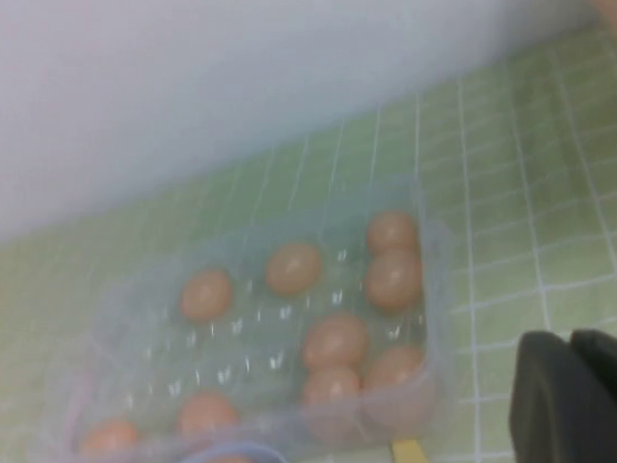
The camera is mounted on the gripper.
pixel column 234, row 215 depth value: 75.5 cm
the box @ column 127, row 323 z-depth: 64.9 cm
